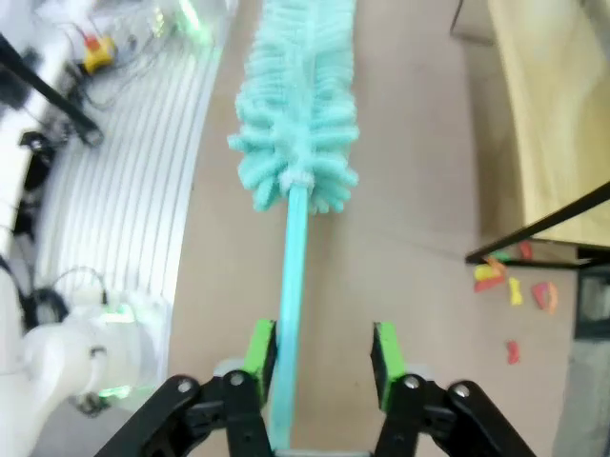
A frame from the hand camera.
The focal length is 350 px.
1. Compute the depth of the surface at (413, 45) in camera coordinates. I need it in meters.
0.474 m
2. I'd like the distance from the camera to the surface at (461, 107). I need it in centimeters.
44.0 cm
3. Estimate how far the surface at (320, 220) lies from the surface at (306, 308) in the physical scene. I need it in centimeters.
11.9 cm
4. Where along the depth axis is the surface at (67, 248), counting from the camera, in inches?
25.5 in
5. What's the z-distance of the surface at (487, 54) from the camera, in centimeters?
44.1 cm
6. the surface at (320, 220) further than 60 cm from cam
no
